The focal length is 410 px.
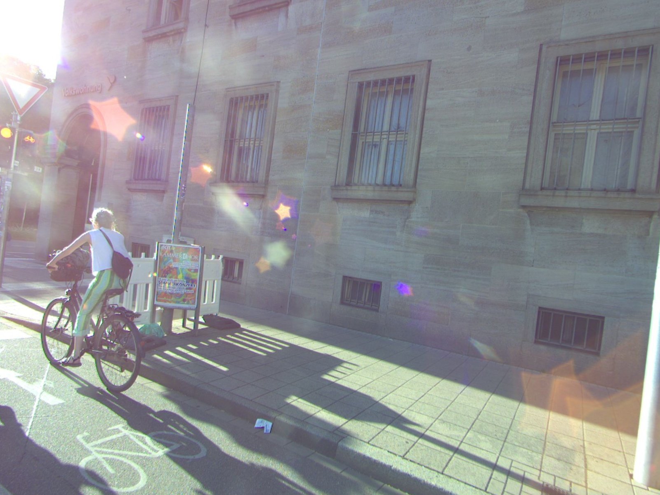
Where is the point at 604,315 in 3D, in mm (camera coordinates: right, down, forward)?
(3800, 903, 5668)

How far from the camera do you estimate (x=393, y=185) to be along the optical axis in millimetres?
7341

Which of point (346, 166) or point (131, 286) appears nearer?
point (131, 286)

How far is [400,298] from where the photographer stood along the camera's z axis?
7168 millimetres

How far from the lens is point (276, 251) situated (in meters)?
8.62

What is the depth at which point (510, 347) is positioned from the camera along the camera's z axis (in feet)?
20.3

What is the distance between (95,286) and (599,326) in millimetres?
6420

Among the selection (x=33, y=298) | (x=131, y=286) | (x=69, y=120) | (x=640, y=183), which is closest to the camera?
(x=131, y=286)

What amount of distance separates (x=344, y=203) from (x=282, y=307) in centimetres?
242

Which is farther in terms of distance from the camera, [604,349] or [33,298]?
[33,298]

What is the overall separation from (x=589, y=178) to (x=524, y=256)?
144 cm

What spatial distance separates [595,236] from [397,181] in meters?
3.30

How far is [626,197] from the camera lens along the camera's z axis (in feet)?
18.2

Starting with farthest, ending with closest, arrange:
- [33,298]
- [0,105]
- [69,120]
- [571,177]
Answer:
[0,105], [69,120], [33,298], [571,177]

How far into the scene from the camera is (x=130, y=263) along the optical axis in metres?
3.98

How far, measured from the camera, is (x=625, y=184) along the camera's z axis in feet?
19.4

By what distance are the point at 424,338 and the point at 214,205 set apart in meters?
5.68

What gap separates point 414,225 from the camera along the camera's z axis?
715 cm

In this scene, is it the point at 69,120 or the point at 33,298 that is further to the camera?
the point at 69,120

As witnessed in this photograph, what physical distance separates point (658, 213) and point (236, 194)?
7526 mm

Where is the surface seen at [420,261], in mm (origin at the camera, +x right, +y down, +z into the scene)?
(1552, 233, 7018)

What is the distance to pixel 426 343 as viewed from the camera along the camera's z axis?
269 inches

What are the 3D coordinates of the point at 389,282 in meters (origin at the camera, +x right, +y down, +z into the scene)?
(1.06, 0.61, 7.28)
